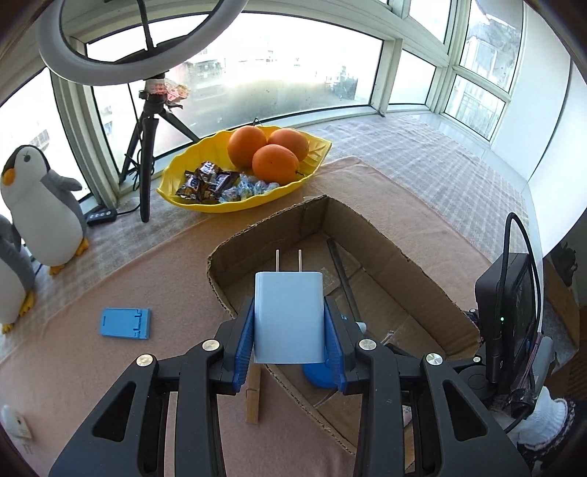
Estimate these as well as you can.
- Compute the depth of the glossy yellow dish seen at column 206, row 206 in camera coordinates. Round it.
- about 25 cm
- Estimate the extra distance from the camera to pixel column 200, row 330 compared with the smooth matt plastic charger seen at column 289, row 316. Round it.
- about 11 cm
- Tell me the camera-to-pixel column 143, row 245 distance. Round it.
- about 27 cm
